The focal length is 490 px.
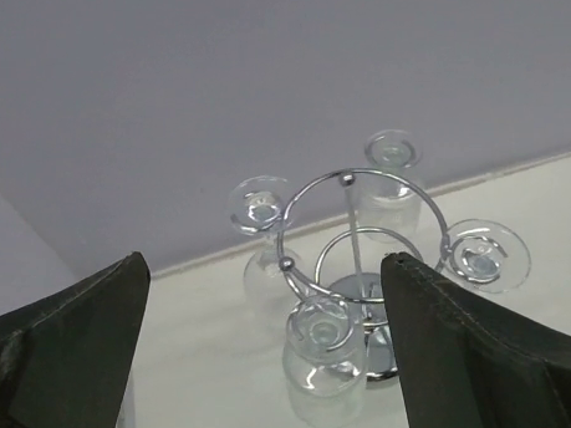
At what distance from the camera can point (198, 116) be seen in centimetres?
53.0

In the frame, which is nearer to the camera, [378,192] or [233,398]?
[378,192]

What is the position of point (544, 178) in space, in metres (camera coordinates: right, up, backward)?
(0.382, 0.053, -0.719)

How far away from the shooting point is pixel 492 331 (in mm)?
84

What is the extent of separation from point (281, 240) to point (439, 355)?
0.346 metres

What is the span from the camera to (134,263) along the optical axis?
143mm

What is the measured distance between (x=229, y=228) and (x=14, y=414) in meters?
0.621

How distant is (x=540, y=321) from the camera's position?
23.38 inches

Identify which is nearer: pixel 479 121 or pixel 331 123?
pixel 331 123

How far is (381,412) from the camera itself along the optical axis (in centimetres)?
55.9

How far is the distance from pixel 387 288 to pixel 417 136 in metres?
0.535

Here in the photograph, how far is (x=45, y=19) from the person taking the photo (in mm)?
406

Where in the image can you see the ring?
(356, 217)

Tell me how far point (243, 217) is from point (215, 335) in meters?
0.258

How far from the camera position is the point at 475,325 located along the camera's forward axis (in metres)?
0.087

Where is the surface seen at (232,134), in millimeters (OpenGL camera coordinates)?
(-62, 92, -564)

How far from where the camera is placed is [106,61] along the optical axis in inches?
17.85
